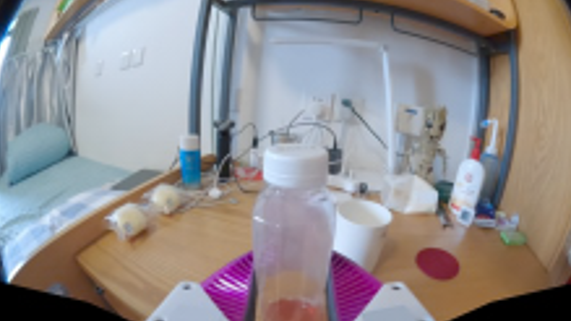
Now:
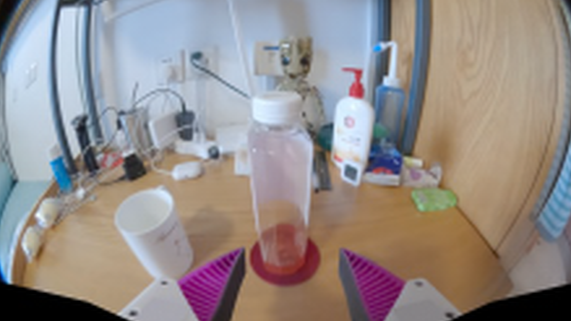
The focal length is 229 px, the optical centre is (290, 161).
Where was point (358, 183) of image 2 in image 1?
[469, 224]
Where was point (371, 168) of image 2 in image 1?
[477, 214]
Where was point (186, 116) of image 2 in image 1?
[336, 152]
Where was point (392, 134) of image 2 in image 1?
[488, 191]
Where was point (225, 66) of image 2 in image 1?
[368, 117]
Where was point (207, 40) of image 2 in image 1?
[355, 91]
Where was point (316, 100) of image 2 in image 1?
[442, 159]
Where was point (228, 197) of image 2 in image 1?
hidden
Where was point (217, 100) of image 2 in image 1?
[356, 145]
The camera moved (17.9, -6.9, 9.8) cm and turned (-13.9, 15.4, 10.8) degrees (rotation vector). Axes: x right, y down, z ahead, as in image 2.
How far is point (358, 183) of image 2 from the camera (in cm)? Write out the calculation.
In image 1: (469, 224)
Lens distortion: too large to triangulate
Depth by eye ≈ 39.2 cm
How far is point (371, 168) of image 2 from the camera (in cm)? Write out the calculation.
In image 1: (477, 214)
Lens distortion: too large to triangulate
Depth by eye ≈ 41.2 cm
